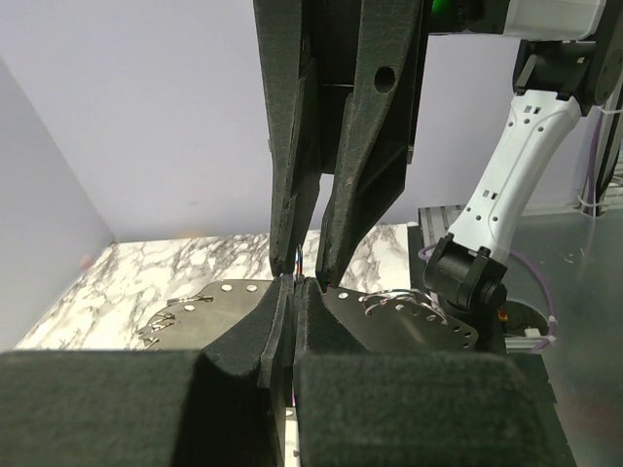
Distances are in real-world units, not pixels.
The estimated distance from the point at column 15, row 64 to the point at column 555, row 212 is 41.3 in.
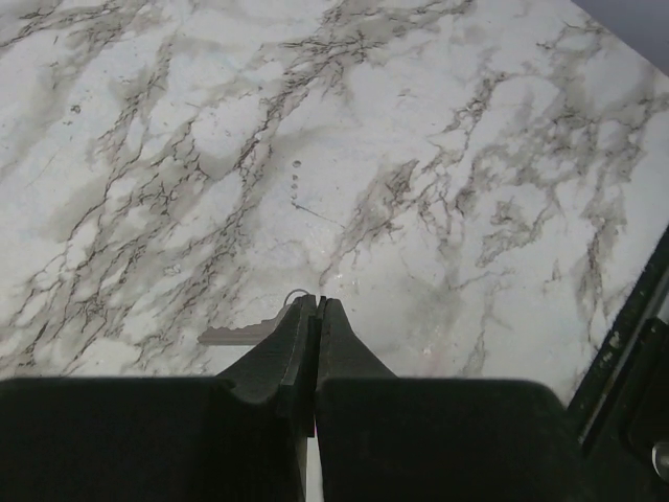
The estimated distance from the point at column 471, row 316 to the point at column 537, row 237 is 3.8 in.
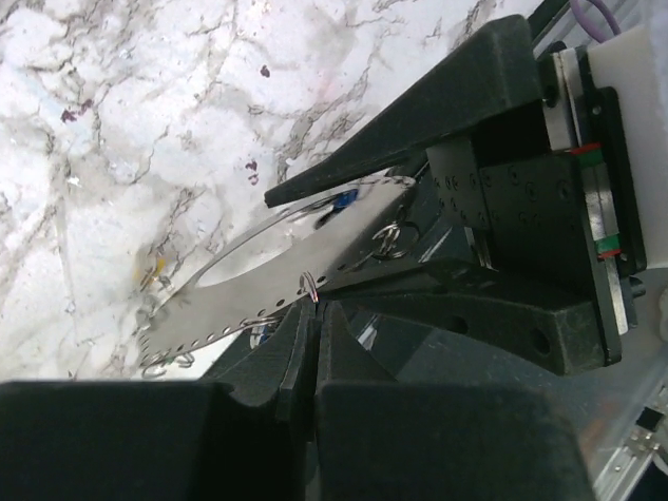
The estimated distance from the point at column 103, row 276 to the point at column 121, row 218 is 1.8 in.
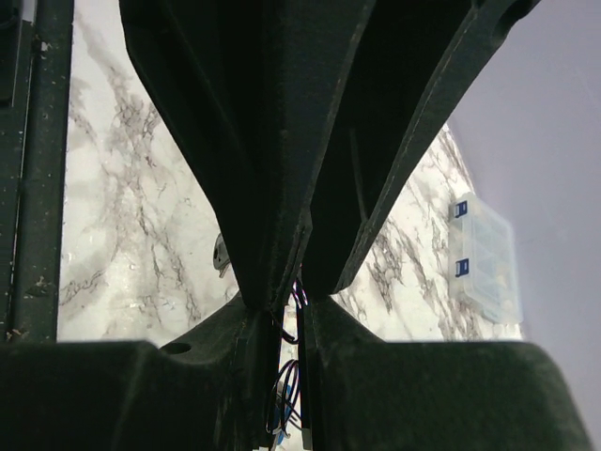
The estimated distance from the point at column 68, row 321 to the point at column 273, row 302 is 10.9 in.
